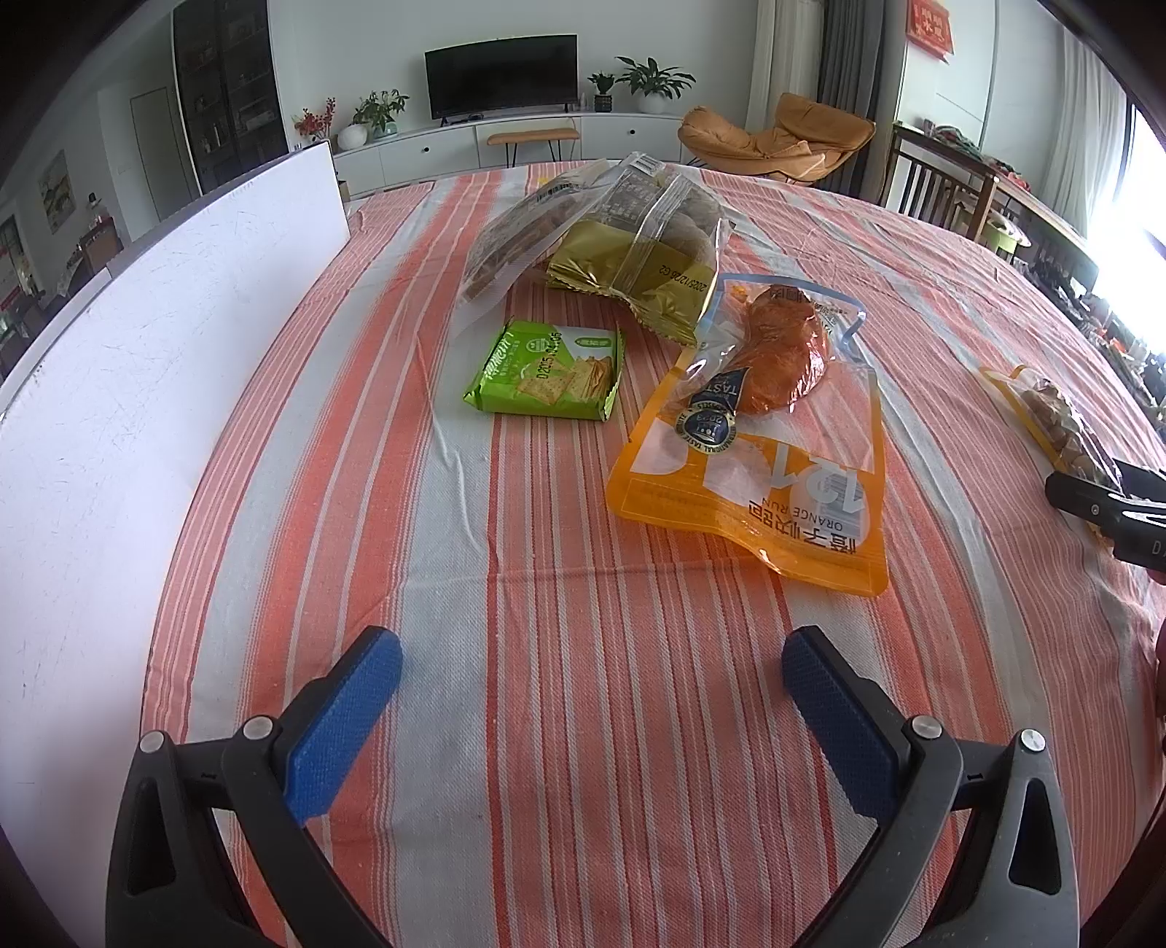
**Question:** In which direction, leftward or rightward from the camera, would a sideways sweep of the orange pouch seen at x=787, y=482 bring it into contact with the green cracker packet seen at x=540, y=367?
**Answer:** Leftward

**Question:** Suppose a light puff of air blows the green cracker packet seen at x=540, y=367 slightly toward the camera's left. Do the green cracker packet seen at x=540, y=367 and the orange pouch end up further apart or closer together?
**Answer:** Further apart

